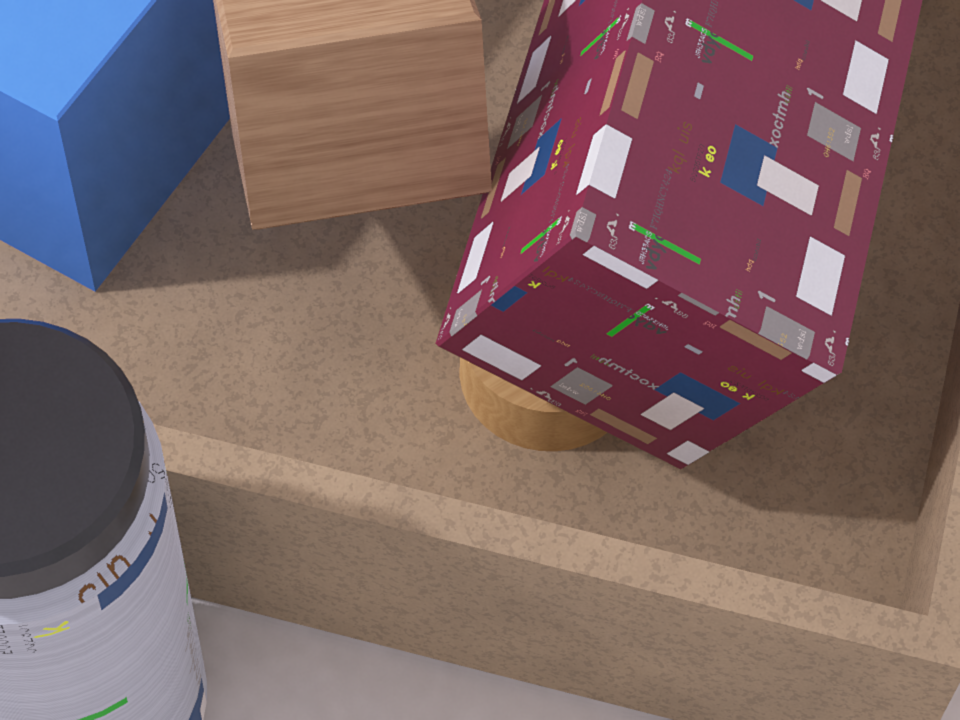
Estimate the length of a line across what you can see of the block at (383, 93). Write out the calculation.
Actual size: about 6.3 cm
Edge pixels: (230, 115), (484, 79)
Size in the image = sqrt((484 - 230)^2 + (115 - 79)^2) = 257 px
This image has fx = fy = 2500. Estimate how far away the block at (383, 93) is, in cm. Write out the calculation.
Distance from the camera = focal length * actual size / size in the image = 2500 * 6.3 / 257 = 61.3 cm
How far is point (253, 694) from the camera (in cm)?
64.1
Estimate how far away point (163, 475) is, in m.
0.525
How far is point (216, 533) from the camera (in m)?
0.611
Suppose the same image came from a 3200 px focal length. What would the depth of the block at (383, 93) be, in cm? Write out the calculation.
Distance from the camera = focal length * actual size / size in the image = 3200 * 6.3 / 257 = 78.4 cm
